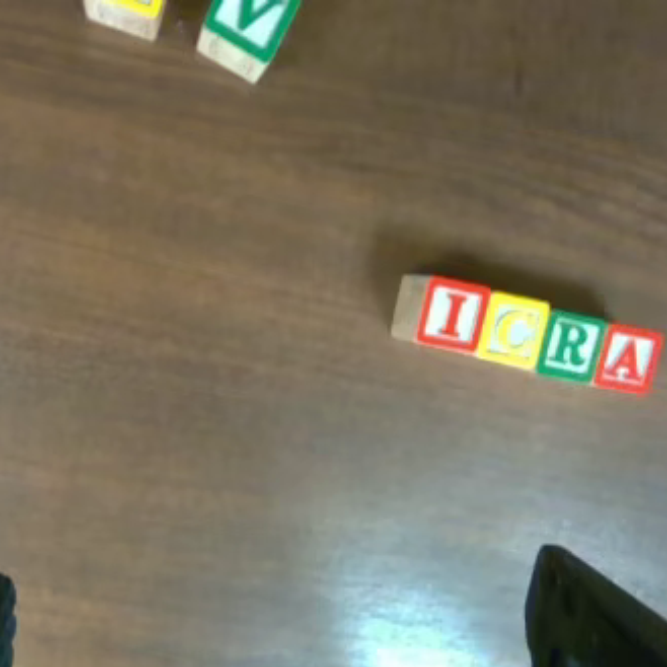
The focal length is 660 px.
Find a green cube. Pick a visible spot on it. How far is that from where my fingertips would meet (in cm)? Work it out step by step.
Where the fingertips would meet: pixel (241, 599), depth ~ 9.5 cm
Green cube: pixel (574, 341), depth ~ 29.9 cm
Ahead = object depth - fingertip depth = 29.9 - 9.5 = 20.4 cm
Right of the fingertips ~ 15.0 cm
Down from the fingertips ~ -4.5 cm
Total distance = sqrt(ahead**2 + right**2 + down**2) = sqrt(20.4**2 + 15.0**2 + (-4.5)**2) = 25.7 cm
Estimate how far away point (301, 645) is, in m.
0.34
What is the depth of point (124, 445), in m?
0.31
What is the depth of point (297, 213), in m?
0.30
